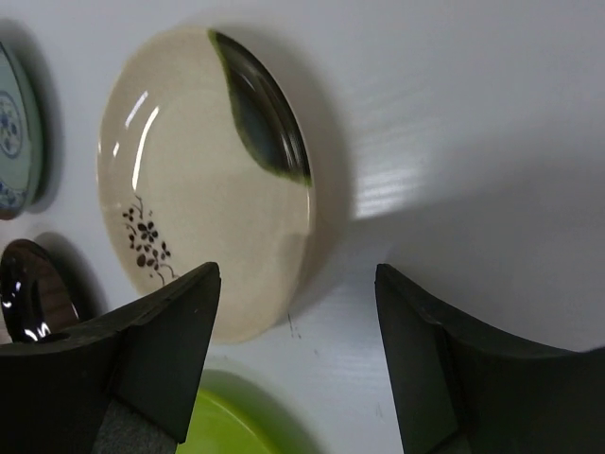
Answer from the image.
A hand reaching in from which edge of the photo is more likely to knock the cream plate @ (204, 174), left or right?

left

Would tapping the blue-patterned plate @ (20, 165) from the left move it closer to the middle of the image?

yes

